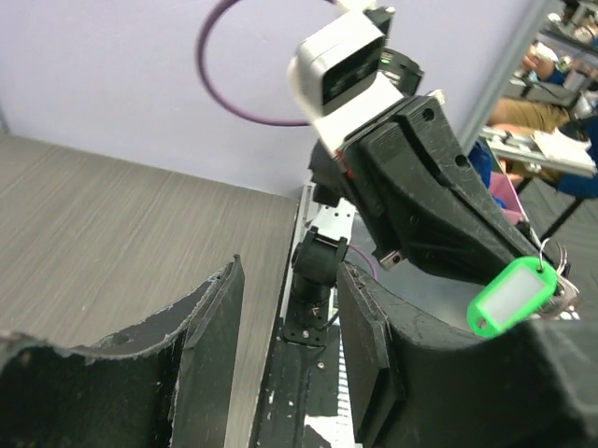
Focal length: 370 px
[INFO] point (x=527, y=198) rearward offset from point (x=135, y=37): 188.6cm
[INFO] point (x=79, y=72) camera range: 73.8cm
[INFO] point (x=357, y=240) depth from viewpoint: 76.7cm
[INFO] Distance (point (x=357, y=240), point (x=110, y=165)): 56.4cm
[INFO] point (x=57, y=51) camera depth: 71.4cm
[INFO] point (x=27, y=71) camera distance: 74.8cm
